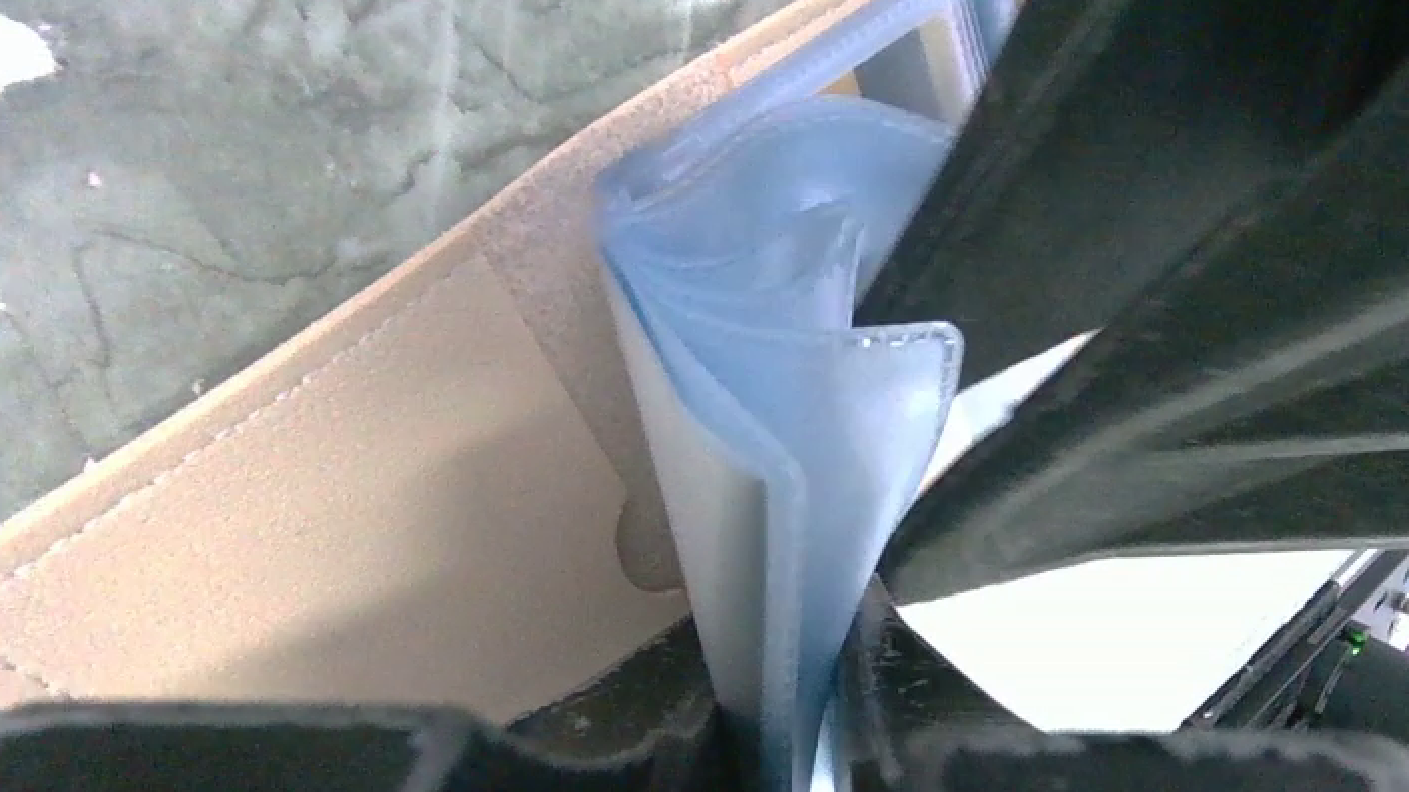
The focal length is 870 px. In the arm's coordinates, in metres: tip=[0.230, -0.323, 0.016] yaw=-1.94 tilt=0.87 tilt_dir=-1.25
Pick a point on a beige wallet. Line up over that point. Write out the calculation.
Beige wallet: at (375, 534)
Spot straight below the gripper: (777, 548)
Offset right in the picture ≈ -0.063 m
Offset up in the picture ≈ 0.023 m
Picture right, in the arm's axes = (cos(yaw), sin(yaw)) = (cos(-1.94), sin(-1.94)) = (-0.361, -0.933)
Picture up, in the arm's axes = (-sin(yaw), cos(yaw)) = (0.933, -0.361)
Move = offset right × picture right + offset up × picture up = -0.063 × (-0.361, -0.933) + 0.023 × (0.933, -0.361) = (0.044, 0.050) m
Goal = tip + move = (0.230, -0.323) + (0.044, 0.050) = (0.274, -0.273) m
Length of the move = √(0.044² + 0.050²) = 0.067 m
Lined up already (within 0.02 m)? 0.067 ≥ 0.02, so no
